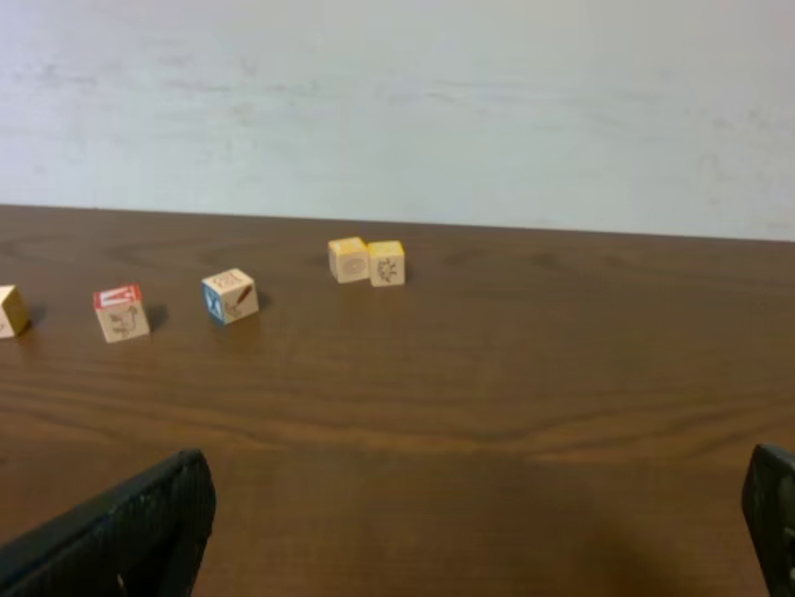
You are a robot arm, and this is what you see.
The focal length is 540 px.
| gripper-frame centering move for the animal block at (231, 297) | 0.184 m left, 0.101 m down |
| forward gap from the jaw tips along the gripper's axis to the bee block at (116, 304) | 0.274 m |
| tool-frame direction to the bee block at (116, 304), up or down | Down |
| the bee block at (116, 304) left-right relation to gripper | Left |
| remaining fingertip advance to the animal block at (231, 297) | 0.301 m |
